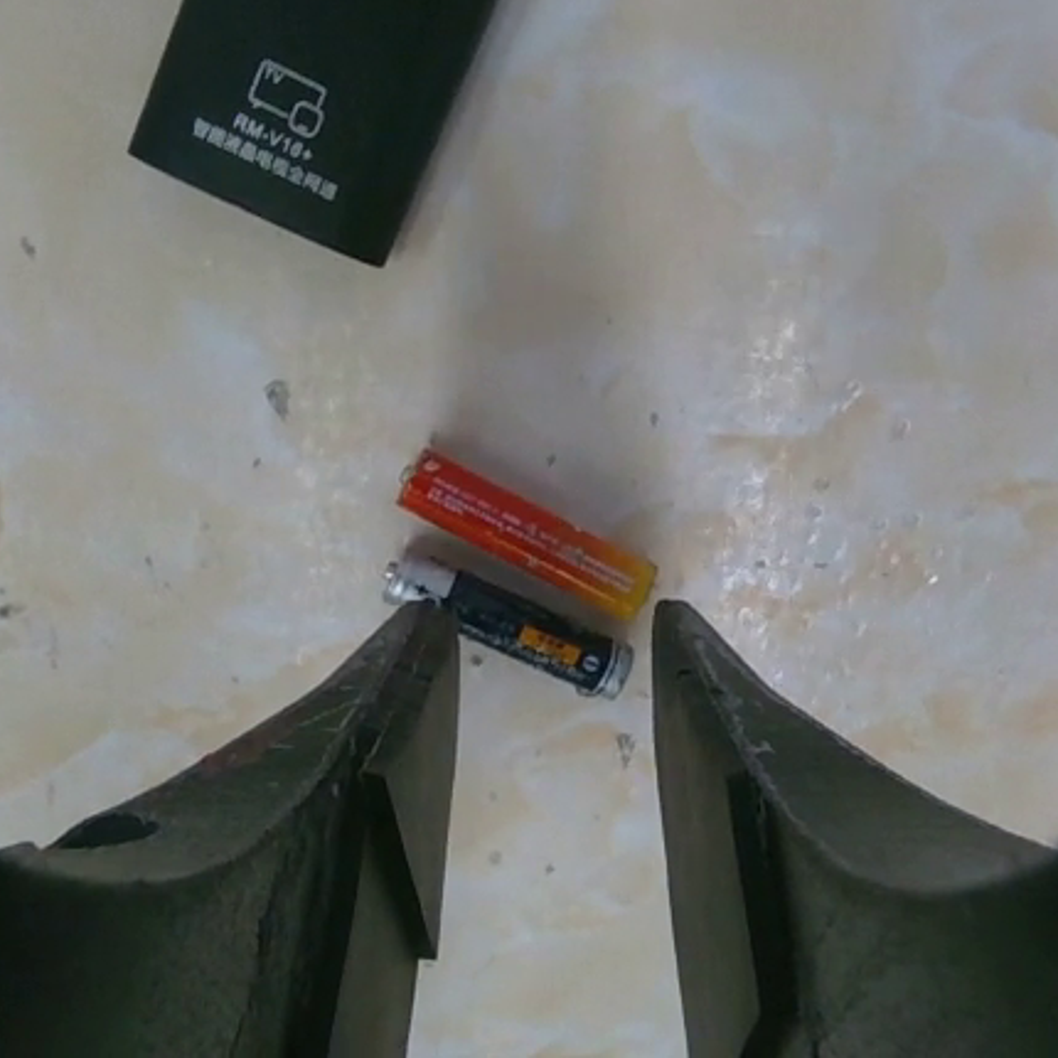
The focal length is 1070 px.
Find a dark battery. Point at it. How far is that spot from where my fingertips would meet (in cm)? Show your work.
Where the fingertips would meet: at (547, 622), depth ≈ 14.9 cm
Dark battery: at (508, 621), depth ≈ 17.3 cm
Ahead = object depth − fingertip depth = 17.3 − 14.9 = 2.4 cm
Right of the fingertips ≈ -0.7 cm
Down from the fingertips ≈ 0.3 cm
Distance = √(ahead² + right² + down²) = √(2.4² + (-0.7)² + 0.3²) = 2.5 cm
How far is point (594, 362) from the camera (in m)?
0.172
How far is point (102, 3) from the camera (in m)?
0.156
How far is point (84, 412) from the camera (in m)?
0.171
